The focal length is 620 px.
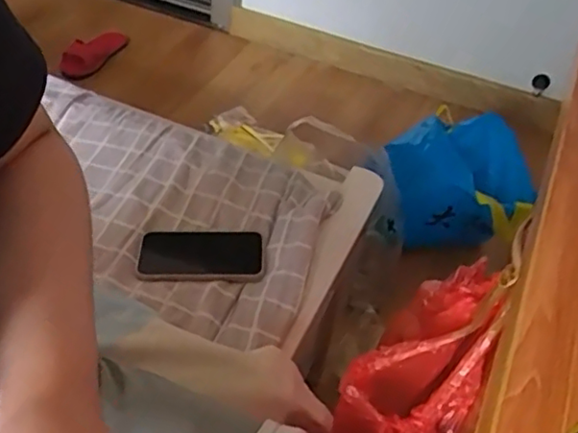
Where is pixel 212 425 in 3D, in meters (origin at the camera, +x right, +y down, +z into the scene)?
(-0.054, 0.147, 0.427)

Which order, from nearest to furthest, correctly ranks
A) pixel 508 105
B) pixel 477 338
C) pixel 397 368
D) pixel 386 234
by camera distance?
pixel 477 338
pixel 397 368
pixel 386 234
pixel 508 105

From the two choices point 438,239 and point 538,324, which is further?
point 438,239

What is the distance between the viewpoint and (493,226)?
1208mm

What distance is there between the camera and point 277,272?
0.682 m

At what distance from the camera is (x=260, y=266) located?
704mm

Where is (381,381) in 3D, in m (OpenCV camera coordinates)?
(0.075, 0.135, 0.508)

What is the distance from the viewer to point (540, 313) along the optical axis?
10.66 inches

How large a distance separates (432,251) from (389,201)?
206 millimetres

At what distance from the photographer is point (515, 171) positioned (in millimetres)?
1224

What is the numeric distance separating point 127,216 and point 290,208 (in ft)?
0.666

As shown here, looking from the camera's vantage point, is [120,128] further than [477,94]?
No

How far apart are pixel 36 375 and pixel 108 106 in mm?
712

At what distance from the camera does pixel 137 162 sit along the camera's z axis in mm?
838

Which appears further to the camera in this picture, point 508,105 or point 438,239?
point 508,105

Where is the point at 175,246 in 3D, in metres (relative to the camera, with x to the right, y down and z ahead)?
(-0.136, 0.036, 0.730)

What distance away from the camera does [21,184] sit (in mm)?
384

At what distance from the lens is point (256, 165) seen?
0.843m

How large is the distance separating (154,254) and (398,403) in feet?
1.135

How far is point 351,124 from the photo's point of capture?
1.814 meters

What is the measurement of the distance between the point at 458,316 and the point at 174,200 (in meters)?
0.410

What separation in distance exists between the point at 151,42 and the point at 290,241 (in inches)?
58.91

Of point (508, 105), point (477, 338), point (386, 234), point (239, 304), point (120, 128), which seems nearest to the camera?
point (477, 338)
